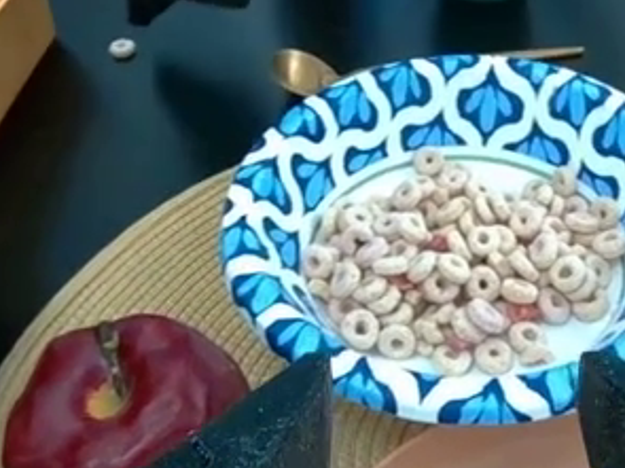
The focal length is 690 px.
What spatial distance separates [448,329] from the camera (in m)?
0.25

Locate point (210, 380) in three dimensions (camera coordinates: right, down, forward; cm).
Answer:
(-2.6, 3.8, 18.0)

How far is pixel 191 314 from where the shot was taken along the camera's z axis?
0.942 feet

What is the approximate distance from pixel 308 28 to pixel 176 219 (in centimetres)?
16.9

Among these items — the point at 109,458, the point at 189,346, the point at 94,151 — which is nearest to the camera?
the point at 109,458

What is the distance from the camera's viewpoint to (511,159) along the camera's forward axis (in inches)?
12.28

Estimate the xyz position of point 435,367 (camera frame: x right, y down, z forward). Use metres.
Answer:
(0.045, 0.049, 0.245)

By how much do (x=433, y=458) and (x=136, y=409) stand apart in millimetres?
97

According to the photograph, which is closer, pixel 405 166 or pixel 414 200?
pixel 414 200

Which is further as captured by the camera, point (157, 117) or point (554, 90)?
point (157, 117)

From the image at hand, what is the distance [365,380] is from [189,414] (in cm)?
5.7

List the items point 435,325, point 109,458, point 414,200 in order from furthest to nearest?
point 414,200 > point 435,325 > point 109,458

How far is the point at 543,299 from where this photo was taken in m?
0.26

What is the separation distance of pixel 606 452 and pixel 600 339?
0.16 meters

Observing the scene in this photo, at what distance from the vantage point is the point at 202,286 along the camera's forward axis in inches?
11.70

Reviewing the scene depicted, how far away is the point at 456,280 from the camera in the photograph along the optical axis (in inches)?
10.05

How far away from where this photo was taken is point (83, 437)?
0.555 ft

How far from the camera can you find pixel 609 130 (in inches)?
10.95

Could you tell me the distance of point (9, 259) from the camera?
1.075 feet

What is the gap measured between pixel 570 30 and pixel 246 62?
0.630 ft

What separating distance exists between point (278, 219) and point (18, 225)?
0.466 feet

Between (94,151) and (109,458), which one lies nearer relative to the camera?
(109,458)

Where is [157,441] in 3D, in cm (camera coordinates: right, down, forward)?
(-3.6, 4.9, 16.5)
